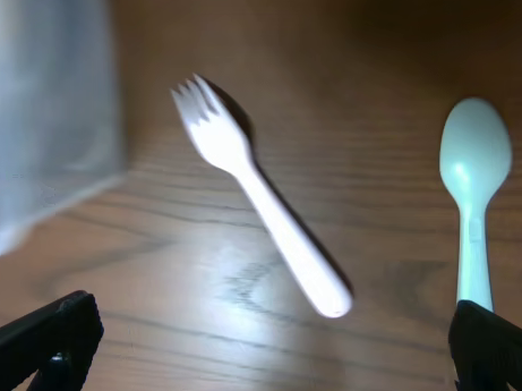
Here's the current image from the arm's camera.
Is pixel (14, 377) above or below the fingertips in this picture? Below
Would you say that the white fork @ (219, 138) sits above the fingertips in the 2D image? Yes
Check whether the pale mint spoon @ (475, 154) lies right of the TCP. Yes
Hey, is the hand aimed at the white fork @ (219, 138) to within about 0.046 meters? Yes
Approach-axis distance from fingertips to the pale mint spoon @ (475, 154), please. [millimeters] 102 millimeters
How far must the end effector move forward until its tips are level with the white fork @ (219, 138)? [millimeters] 124 millimeters
